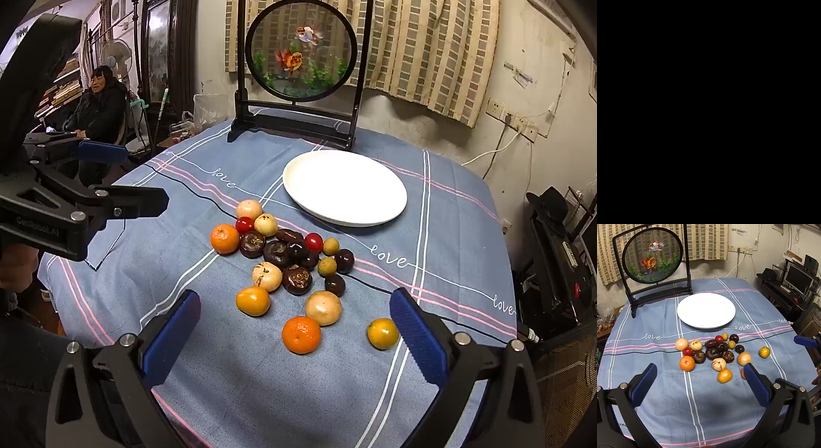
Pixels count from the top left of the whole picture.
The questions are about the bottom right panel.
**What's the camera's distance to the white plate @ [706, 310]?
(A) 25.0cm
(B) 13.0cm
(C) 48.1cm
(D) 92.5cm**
(C)

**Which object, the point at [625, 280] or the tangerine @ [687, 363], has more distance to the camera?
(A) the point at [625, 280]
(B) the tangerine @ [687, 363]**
(A)

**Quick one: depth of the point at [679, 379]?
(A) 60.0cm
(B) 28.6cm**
(B)

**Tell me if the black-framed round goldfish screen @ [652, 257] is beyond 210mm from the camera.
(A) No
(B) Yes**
(B)

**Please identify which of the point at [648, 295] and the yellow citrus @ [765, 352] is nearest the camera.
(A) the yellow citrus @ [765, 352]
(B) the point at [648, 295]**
(A)

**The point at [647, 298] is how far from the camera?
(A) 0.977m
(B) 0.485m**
(B)

